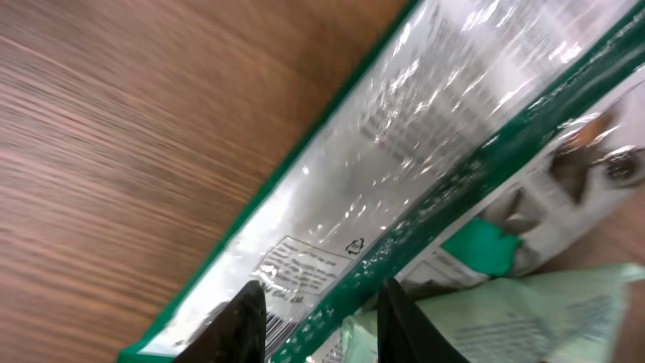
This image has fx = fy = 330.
1. The package at <482, 74> sits on which side of the fingers, left or right?
right
2. Robot self-check: advance 0.04m in gripper direction; still short of the pale green plastic packet at <540, 318>? (yes/no)
no
3. Going 0.018m along the direction the fingers point: short of the package at <482, 74> still? (yes/no)
yes
4. To aim at the pale green plastic packet at <540, 318>, where should the TCP go, across and up or down?
right by 0.091m, down by 0.038m
